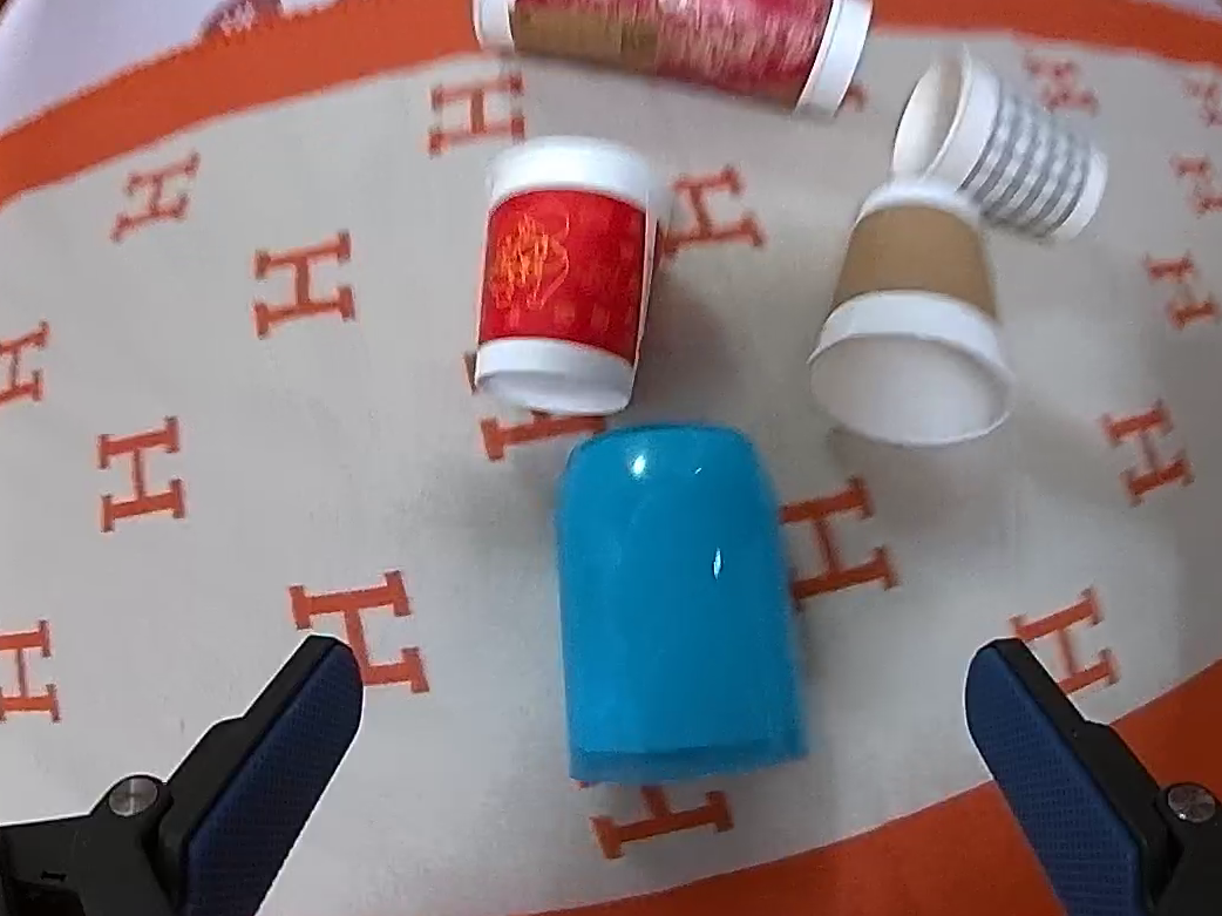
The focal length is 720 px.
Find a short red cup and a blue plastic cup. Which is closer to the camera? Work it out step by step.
Short red cup: pixel (565, 279), depth ≈ 22.6 cm
Blue plastic cup: pixel (673, 608), depth ≈ 19.8 cm
Comparison: 19.8 < 22.6
Closer: blue plastic cup
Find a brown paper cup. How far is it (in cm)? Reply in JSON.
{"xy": [917, 314], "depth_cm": 22.4}
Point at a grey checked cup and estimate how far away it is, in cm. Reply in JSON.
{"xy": [1011, 150], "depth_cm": 26.8}
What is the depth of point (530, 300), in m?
0.226
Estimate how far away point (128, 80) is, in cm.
32.2
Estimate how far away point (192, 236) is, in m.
0.289
